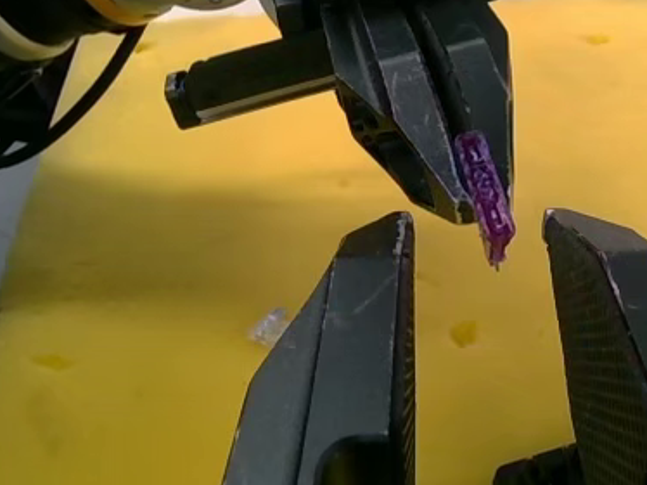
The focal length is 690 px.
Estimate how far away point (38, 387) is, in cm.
23.5
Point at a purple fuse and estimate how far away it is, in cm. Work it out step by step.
Position in the image: (473, 148)
Edge pixels: (467, 134), (505, 251)
Span in the image = √((505 - 467)² + (251 - 134)²) = 123 px
Actual span ≈ 2.0 cm
Distance from the camera = focal length × actual span / span in the image = 690 × 2.0 / 123 = 11.2 cm
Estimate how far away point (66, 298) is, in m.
0.27
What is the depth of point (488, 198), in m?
0.10
